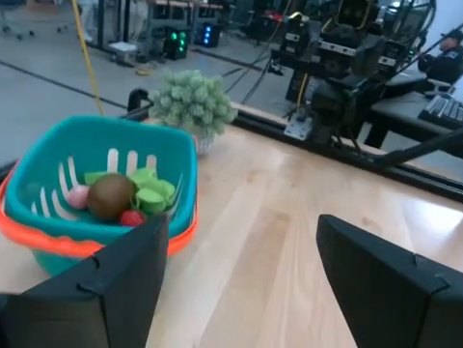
Question: If this photo were printed on thin paper and viewed from the printed side, on which side would the teal tupperware basket @ 94,143 be: right or left?
Answer: left

Question: Should a rope on the teal tupperware basket @ 94,143 be pulled rightwards to centre it in the frame?
Answer: yes

